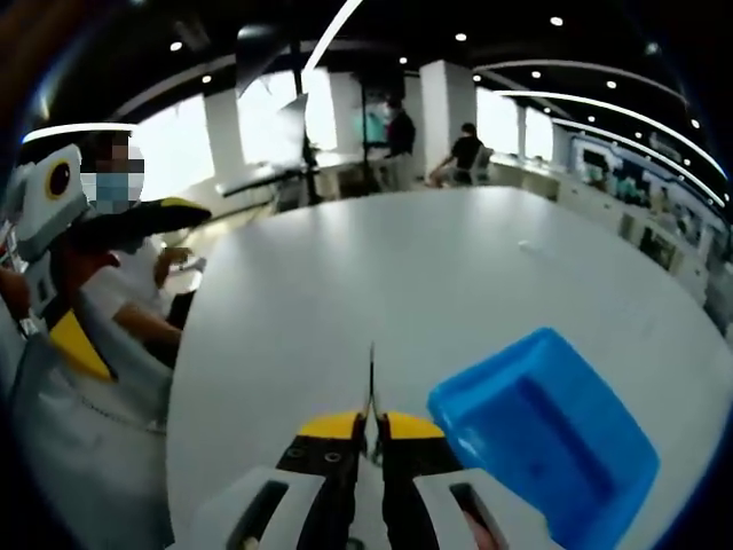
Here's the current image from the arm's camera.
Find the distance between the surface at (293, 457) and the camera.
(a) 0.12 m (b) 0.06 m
b

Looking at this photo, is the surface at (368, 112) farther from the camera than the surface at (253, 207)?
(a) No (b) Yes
a

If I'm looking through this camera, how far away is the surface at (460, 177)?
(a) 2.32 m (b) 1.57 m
a

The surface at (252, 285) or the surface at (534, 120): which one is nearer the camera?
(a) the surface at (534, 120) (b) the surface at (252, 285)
b

